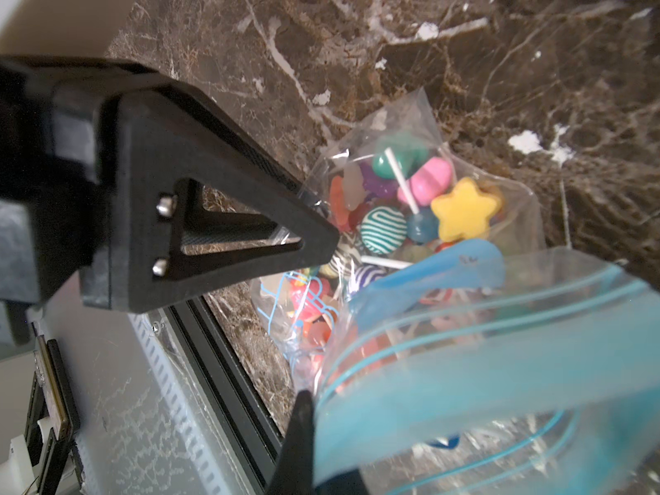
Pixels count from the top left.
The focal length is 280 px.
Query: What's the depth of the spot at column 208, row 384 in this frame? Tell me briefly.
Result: 24.2 cm or so.
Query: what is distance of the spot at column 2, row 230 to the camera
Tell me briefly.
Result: Roughly 5.8 cm.
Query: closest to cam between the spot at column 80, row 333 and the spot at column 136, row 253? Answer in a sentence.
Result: The spot at column 136, row 253 is closer.
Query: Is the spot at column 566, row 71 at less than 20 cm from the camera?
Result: Yep
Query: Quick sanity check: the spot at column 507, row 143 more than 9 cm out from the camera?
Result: Yep
